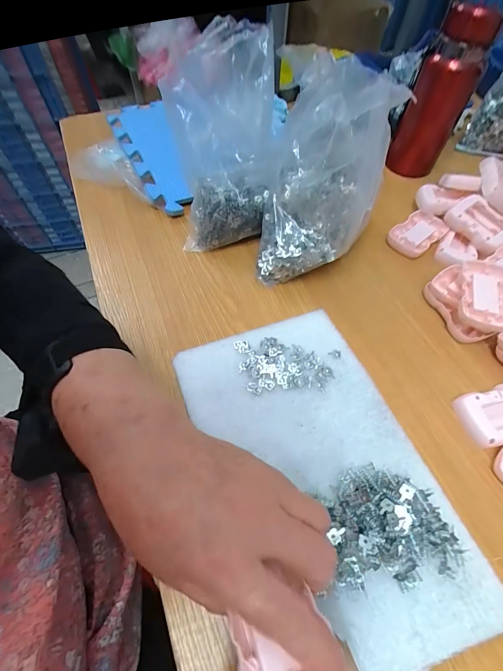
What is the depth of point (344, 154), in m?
0.285
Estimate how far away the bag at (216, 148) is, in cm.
36.8
